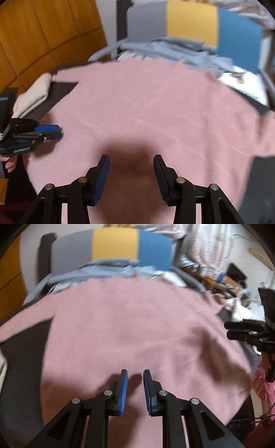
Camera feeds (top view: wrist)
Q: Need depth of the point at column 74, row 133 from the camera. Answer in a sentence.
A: From the viewpoint of this photo, the point at column 74, row 133 is 19.9 cm away.
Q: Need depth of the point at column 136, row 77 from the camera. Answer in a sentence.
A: From the viewpoint of this photo, the point at column 136, row 77 is 28.1 cm away.
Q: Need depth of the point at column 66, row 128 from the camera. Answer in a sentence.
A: From the viewpoint of this photo, the point at column 66, row 128 is 20.8 cm away.
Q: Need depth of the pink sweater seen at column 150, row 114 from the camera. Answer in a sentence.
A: From the viewpoint of this photo, the pink sweater seen at column 150, row 114 is 20.2 cm away.
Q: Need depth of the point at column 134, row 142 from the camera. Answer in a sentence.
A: From the viewpoint of this photo, the point at column 134, row 142 is 17.0 cm away.
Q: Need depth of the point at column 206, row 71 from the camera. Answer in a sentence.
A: From the viewpoint of this photo, the point at column 206, row 71 is 27.8 cm away.
